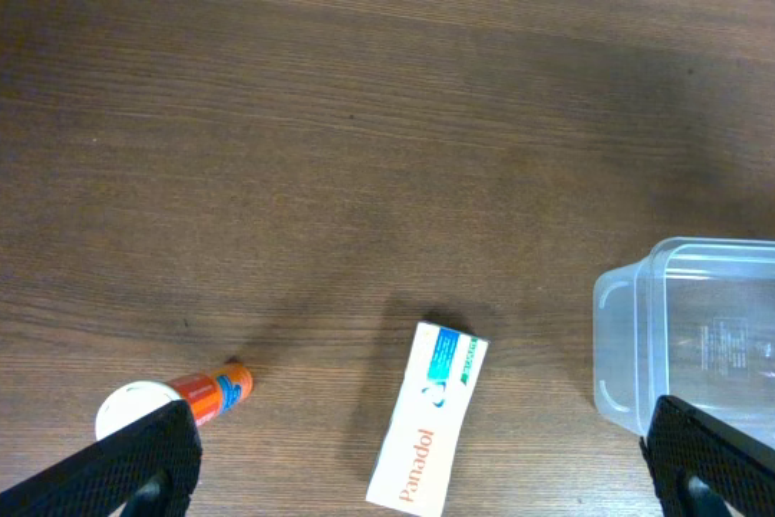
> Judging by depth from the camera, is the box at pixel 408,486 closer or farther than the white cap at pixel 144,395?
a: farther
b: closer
a
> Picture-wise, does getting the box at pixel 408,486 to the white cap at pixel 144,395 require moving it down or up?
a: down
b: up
b
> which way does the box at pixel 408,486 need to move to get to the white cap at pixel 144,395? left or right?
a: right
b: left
b
